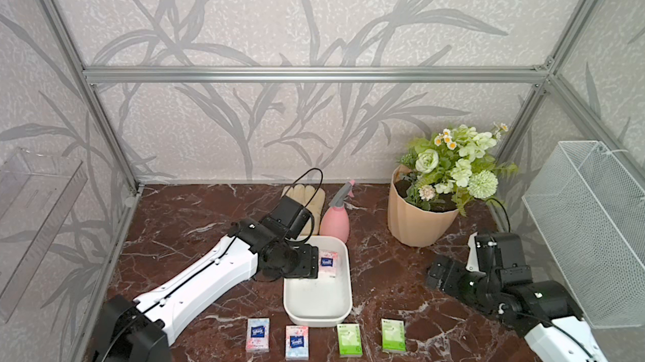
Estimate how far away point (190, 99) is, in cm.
103.9
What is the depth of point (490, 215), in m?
1.154
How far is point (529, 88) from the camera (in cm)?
101.2
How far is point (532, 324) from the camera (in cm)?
49.9
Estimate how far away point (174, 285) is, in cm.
49.6
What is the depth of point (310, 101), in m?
1.048
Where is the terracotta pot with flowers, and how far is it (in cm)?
(440, 175), 87.5 cm
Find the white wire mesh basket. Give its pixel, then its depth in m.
(620, 256), 0.632 m
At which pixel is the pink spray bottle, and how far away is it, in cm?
(335, 219), 98.9 cm
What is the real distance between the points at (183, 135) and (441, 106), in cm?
76.1
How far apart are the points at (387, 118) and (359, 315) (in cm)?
56.5
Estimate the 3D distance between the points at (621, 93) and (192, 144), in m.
1.069
